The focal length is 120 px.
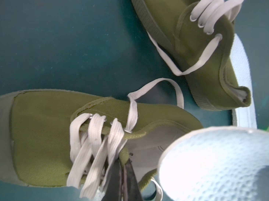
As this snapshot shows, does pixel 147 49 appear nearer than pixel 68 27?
No

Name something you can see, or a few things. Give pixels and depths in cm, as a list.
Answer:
- olive shoe (37, 130): 11.2 cm

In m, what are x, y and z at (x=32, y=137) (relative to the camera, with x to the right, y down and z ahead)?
(-0.099, 0.034, 0.111)

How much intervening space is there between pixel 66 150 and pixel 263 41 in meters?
0.492

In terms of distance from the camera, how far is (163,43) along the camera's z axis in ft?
0.636

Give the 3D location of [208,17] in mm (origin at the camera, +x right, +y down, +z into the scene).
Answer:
(80, -84, 142)

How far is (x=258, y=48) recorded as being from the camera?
33.8 centimetres

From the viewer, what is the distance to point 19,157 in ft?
0.359

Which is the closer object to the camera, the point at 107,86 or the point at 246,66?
the point at 107,86

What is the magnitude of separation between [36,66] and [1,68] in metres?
0.034

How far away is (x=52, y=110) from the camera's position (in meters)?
0.118

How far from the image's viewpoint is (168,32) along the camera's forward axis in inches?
6.91

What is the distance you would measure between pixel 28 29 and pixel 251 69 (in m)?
0.447

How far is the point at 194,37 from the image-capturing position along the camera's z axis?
0.163 meters

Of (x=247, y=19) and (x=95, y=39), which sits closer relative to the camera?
(x=95, y=39)

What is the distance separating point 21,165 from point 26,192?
0.178 feet

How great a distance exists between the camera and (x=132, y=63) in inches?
7.57

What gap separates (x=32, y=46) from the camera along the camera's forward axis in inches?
5.37
